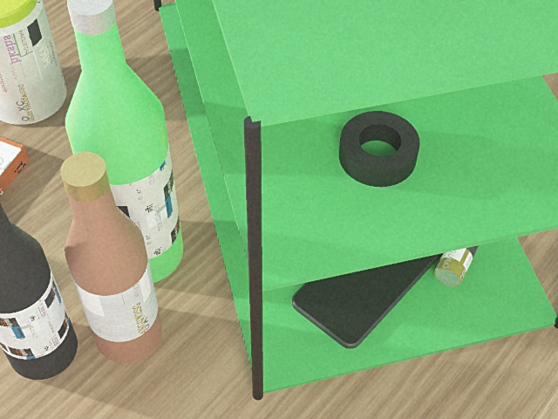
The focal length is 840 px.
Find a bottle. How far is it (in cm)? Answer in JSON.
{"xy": [125, 133], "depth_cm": 62.4}
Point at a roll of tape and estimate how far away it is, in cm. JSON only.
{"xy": [372, 164], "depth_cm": 61.8}
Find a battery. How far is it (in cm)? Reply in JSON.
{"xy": [454, 265], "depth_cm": 76.0}
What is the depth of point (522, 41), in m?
0.478
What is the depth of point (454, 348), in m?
0.744
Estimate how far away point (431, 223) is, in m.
0.610
